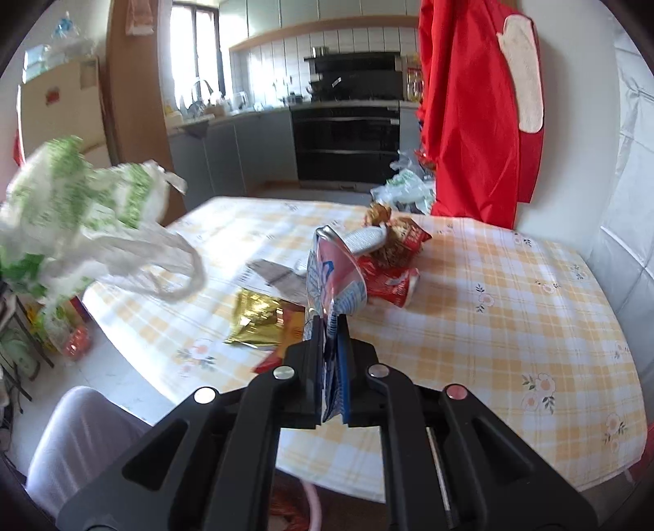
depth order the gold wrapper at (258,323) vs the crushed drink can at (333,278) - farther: gold wrapper
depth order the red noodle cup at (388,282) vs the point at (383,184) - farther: point at (383,184)
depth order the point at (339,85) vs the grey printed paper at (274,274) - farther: point at (339,85)
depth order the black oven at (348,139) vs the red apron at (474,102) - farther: black oven
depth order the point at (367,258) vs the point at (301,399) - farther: point at (367,258)
